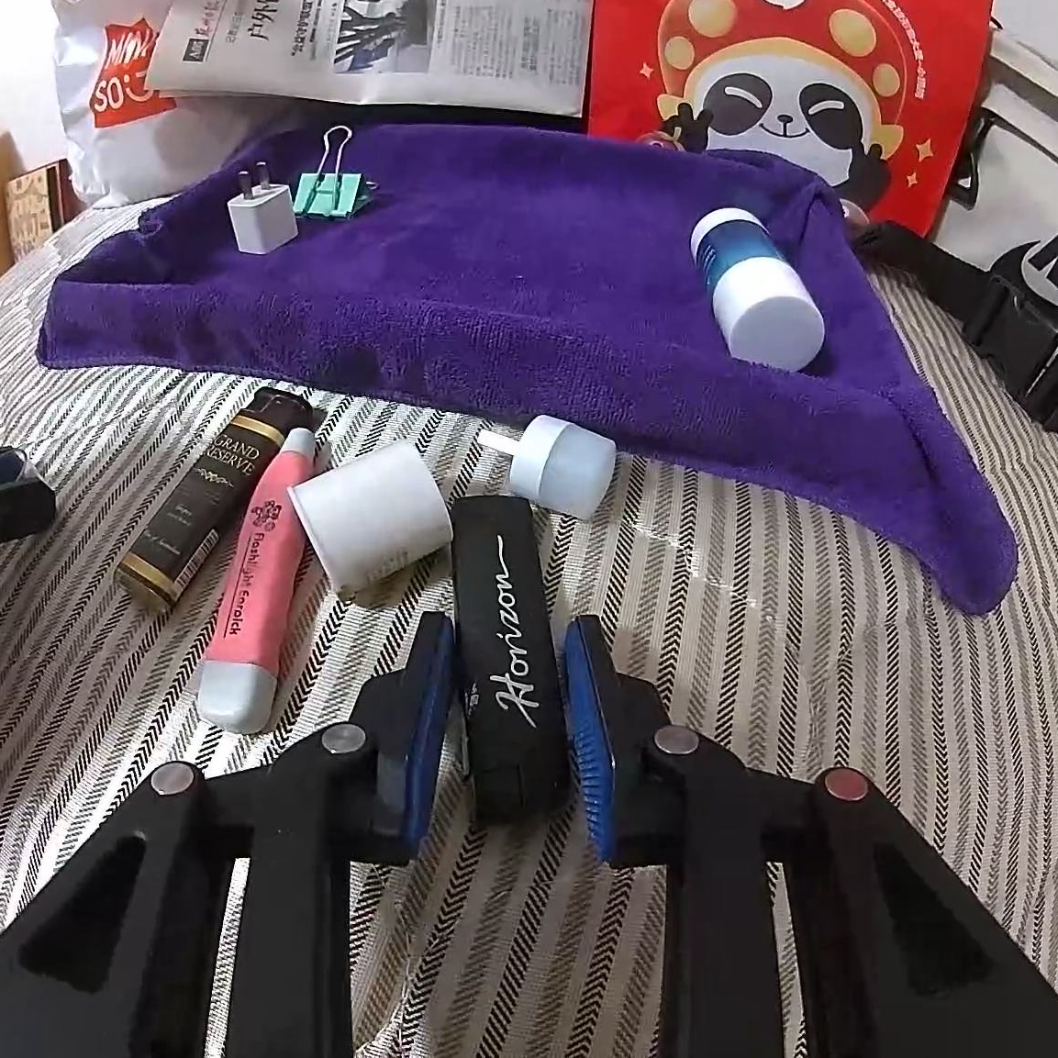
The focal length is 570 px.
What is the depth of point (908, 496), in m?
0.13
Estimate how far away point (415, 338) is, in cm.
14.9
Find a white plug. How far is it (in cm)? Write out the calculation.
Position in the image: (558, 462)
Opposite edges: (528, 500), (561, 420)
Span in pixels = √((561 − 528)² + (500 − 420)²) = 87 px
Real span ≈ 2.1 cm
Depth = focal length × real span / span in pixels = 570 × 2.1 / 87 = 13.8 cm
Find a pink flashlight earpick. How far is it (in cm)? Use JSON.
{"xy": [264, 582], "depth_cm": 12.3}
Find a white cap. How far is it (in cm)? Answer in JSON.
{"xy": [374, 522], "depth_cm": 11.8}
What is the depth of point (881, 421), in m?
0.13
